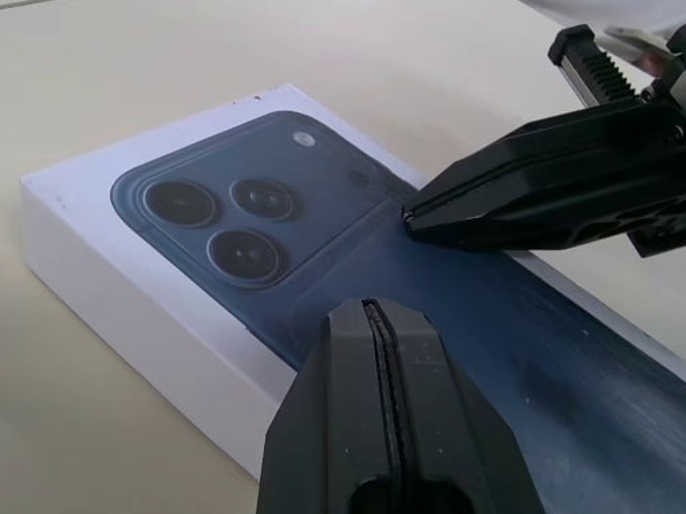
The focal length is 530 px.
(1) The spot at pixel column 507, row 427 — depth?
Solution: ~6.7 cm
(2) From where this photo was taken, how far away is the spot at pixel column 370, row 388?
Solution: ~6.8 cm
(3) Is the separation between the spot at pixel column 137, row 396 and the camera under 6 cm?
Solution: no
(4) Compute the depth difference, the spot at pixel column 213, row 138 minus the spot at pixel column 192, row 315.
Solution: ~3.8 cm
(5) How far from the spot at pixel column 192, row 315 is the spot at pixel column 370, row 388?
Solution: ~5.7 cm
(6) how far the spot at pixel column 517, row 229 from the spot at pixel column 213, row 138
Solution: ~8.9 cm
